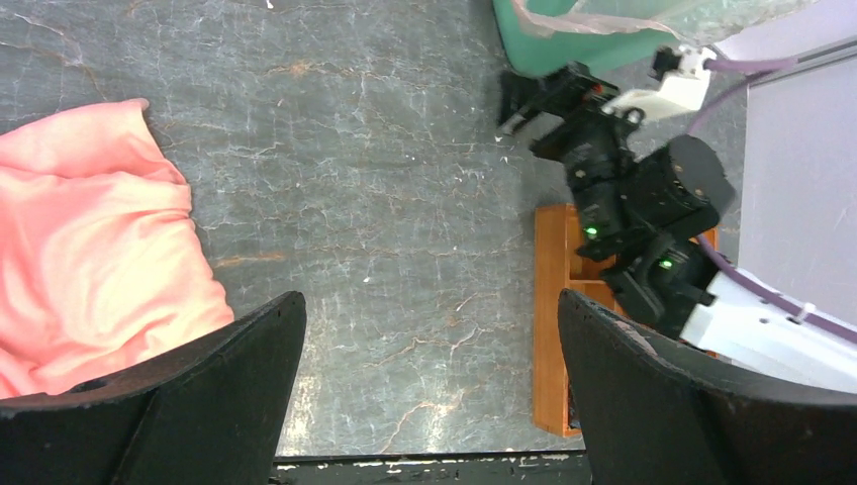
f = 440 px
lateral correction for the bag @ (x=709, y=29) ... Right
TCP to the bag along tool axis ... 25.9 cm
